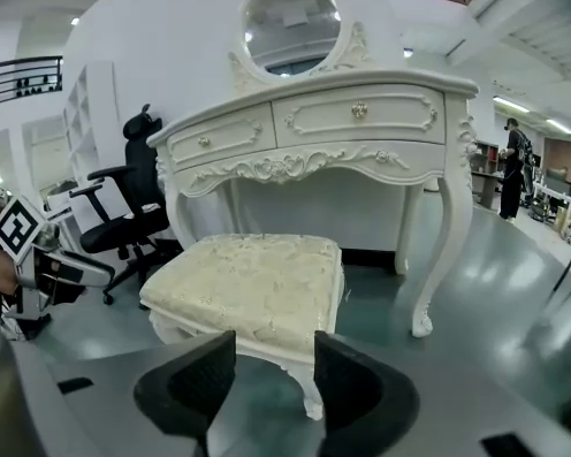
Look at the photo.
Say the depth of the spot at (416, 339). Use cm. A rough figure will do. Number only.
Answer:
48
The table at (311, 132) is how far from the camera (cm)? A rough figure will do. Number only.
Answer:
39
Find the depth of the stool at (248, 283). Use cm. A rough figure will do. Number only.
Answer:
24
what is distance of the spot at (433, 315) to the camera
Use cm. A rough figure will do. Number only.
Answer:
54
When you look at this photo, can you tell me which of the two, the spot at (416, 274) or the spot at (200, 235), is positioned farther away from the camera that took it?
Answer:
spot at (200, 235)
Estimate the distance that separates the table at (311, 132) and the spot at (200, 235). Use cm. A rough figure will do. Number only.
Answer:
115
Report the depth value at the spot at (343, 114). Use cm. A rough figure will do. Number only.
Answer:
35
